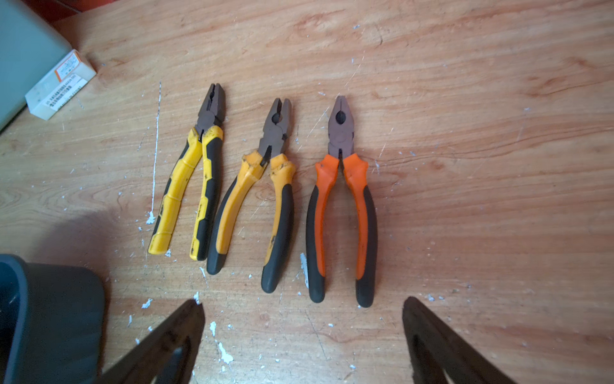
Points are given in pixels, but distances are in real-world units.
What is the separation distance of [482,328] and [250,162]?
20.7cm

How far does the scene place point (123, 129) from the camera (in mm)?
276

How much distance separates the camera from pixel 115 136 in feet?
0.905

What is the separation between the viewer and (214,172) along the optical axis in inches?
8.26

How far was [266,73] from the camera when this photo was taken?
0.251m

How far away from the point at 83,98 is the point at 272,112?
0.312 meters

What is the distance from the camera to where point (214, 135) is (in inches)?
8.68

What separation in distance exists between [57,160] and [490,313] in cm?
48.9

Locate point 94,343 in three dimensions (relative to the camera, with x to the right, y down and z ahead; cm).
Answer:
(-18.0, 12.8, 18.8)

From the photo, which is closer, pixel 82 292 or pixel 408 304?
pixel 408 304

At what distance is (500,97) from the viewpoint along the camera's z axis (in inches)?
7.30

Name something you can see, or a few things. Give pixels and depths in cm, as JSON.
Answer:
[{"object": "table", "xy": [464, 166], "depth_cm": 17.6}, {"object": "white carton", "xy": [60, 82], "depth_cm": 30.9}]

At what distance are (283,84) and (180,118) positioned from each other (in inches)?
5.16

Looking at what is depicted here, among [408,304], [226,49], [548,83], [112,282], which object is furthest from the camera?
[226,49]

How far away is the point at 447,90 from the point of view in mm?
197

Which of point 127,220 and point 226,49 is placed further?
point 226,49

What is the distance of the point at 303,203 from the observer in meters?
0.197

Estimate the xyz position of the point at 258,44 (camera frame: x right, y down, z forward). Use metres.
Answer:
(-0.052, -0.166, 0.268)
